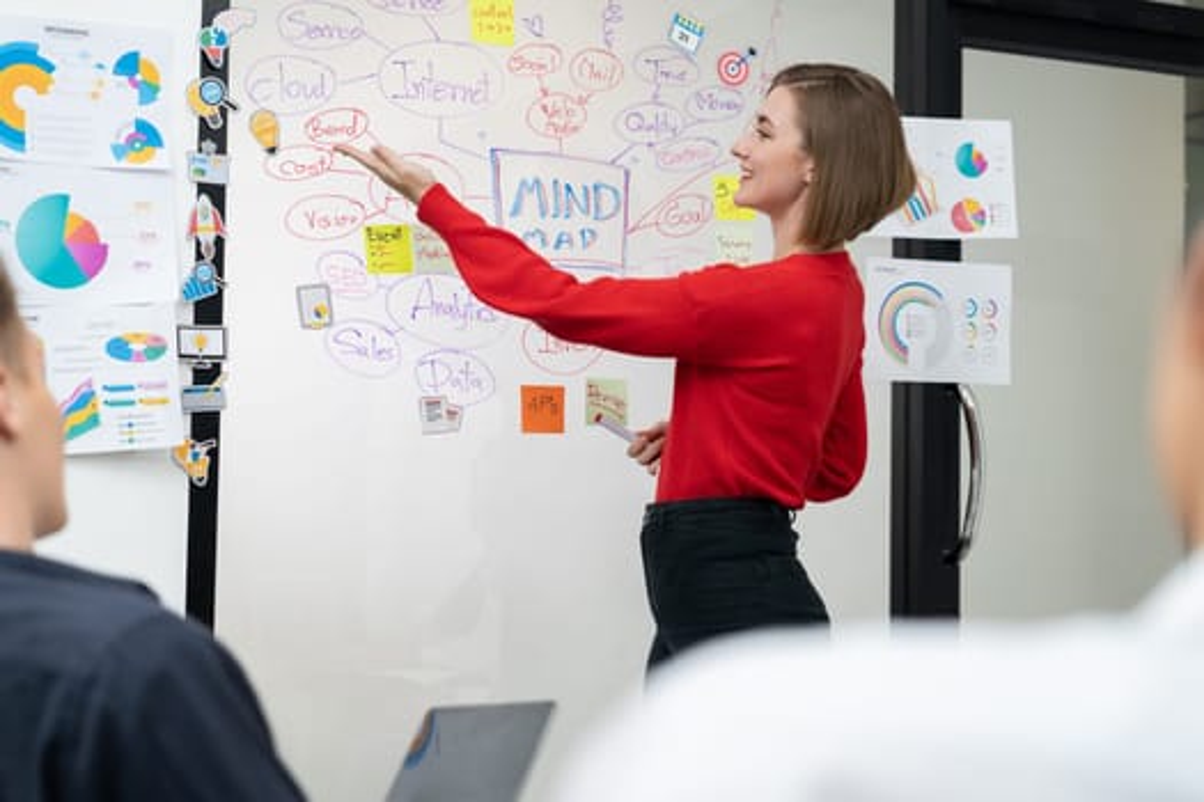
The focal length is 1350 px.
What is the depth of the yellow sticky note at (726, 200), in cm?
246.1
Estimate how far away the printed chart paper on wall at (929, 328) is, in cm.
257.4
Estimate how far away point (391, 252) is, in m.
2.22
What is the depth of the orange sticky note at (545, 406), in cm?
232.4
